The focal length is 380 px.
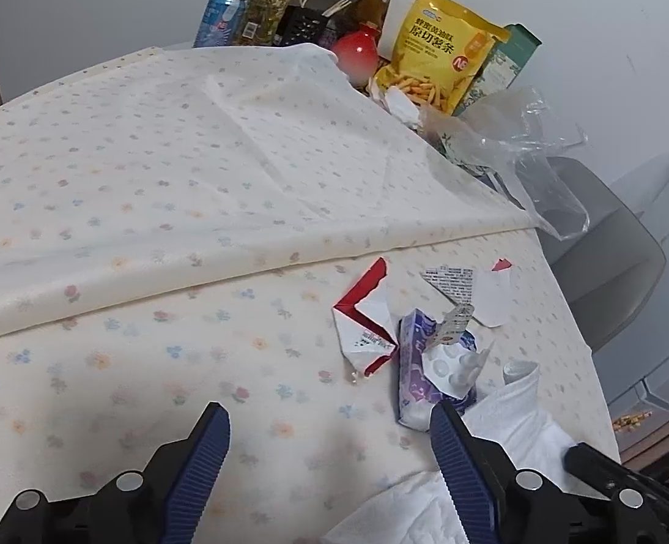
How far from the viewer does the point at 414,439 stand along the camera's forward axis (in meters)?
0.183

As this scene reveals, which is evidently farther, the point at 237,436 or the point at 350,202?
the point at 350,202

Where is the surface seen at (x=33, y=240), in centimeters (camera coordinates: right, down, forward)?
(-16.6, -2.3, 15.9)

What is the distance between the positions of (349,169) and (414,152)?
0.581 ft

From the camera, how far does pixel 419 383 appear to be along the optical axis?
189 mm

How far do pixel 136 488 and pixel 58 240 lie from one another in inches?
6.55

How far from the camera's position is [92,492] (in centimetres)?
10.0

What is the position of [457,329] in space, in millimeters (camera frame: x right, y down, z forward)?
(67, 30, 194)

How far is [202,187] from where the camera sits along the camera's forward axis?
0.833ft

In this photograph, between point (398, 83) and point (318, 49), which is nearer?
point (318, 49)

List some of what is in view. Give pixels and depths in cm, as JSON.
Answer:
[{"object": "mask", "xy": [511, 416], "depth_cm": 18.3}, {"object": "ridge", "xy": [144, 300], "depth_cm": 17.2}, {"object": "yellow snack bag", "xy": [443, 54], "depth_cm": 65.9}]

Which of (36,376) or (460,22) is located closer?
(36,376)

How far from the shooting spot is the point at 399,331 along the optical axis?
23.8 cm

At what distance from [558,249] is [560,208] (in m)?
0.295

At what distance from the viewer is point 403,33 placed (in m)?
0.664

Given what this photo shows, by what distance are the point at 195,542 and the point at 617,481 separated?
8.54 inches

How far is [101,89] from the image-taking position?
0.309 meters

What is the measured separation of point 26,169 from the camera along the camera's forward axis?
19.1 cm
